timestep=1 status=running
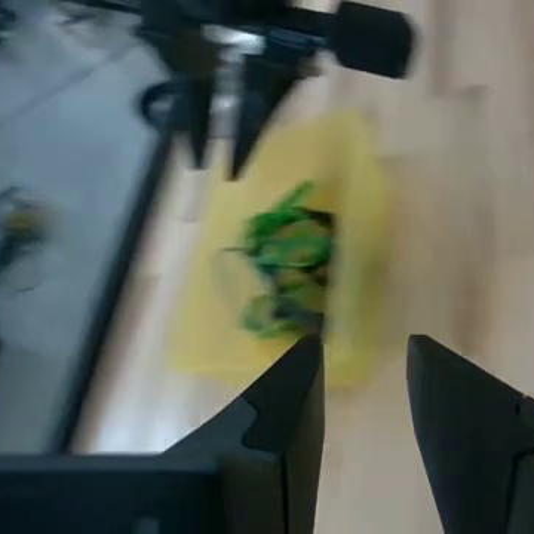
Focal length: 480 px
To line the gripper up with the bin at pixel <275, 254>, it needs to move 1.8 in left.
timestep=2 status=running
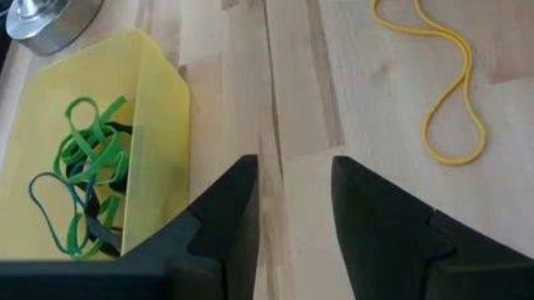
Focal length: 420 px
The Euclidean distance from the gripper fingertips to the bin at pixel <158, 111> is 7.7 in.
